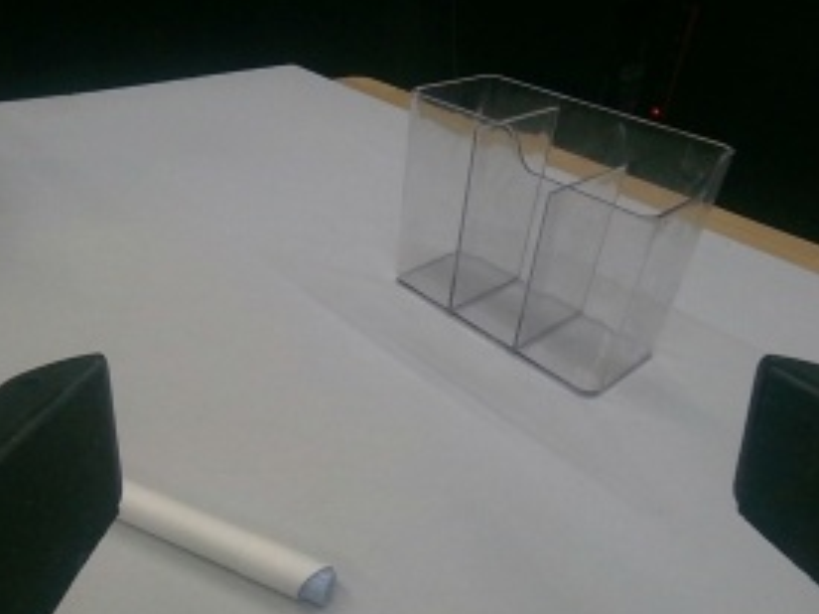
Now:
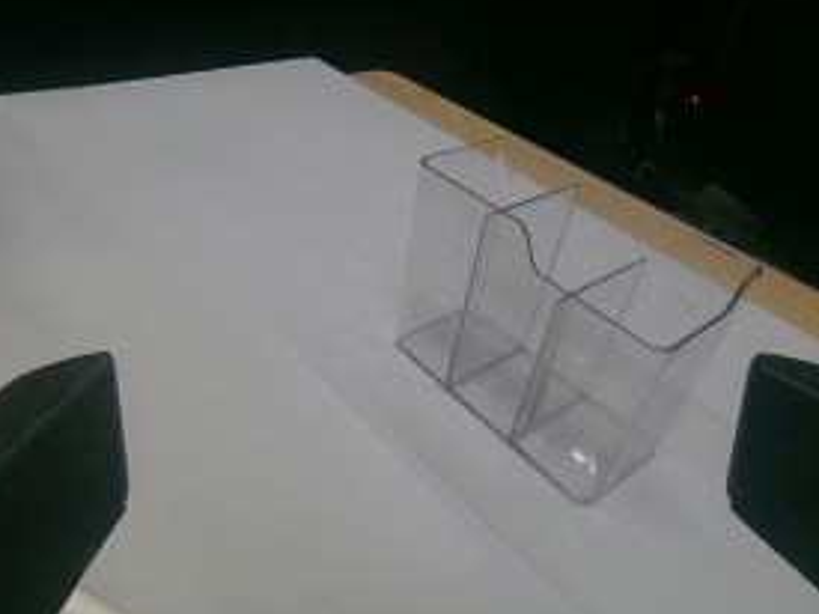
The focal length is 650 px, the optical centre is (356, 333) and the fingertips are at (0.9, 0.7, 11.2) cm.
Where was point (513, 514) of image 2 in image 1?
[523, 411]
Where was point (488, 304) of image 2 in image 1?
[480, 244]
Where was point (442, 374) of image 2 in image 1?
[443, 300]
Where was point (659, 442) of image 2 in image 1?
[654, 343]
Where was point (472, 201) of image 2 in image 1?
[463, 120]
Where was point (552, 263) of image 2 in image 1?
[544, 165]
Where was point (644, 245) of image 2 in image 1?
[628, 151]
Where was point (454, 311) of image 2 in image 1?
[449, 252]
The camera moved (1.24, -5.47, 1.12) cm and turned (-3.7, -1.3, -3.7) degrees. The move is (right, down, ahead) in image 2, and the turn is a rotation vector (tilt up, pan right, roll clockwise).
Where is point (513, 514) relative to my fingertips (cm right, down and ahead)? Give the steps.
Same point in image 1: (523, 411)
Lens distortion: small
Corrected for the turn = (523, 411) rotated by (3.7, 1.3, 3.7) degrees = (534, 380)
Disparity in y = 380 - 514 = -134 px
Pixels from centre = 380 - 333 = 47 px
Depth = (focal length * move down - pixels from centre * move ahead) / disparity = (650 * (-5.47) - 47 * 1.12) / (-134) = (-3555.5 - 52.64) / (-134) = -3608.14 / (-134) = 26.9 cm
Right of the camera = (x - centre x) * depth / focal length = (513 - 356) * 26.9 / 650 = 6.5 cm
Down from the camera = (y - centre y) * depth / focal length = (514 - 333) * 26.9 / 650 = 7.5 cm
From the fingertips = (right, down, depth) - fingertips = (6.5, 7.5, 26.9) - (0.9, 0.7, 11.2) = (5.6, 6.8, 15.7) cm
Between the fingers? no
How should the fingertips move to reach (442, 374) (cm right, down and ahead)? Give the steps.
Same point in image 1: (443, 300)
Lens distortion: small
Corrected for the turn = (443, 300) rotated by (3.7, 1.3, 3.7) degrees = (462, 264)
Disparity in y = 264 - 374 = -110 px
Pixels from centre = 264 - 333 = -69 px
Depth = (focal length * move down - pixels from centre * move ahead) / disparity = (650 * (-5.47) - (-69) * 1.12) / (-110) = (-3555.5 - (-77.28)) / (-110) = -3478.22 / (-110) = 31.6 cm
Right of the camera = (x - centre x) * depth / focal length = (442 - 356) * 31.6 / 650 = 4.2 cm
Down from the camera = (y - centre y) * depth / focal length = (374 - 333) * 31.6 / 650 = 2.0 cm
From the fingertips = (right, down, depth) - fingertips = (4.2, 2.0, 31.6) - (0.9, 0.7, 11.2) = (3.3, 1.3, 20.4) cm
Between the fingers? no
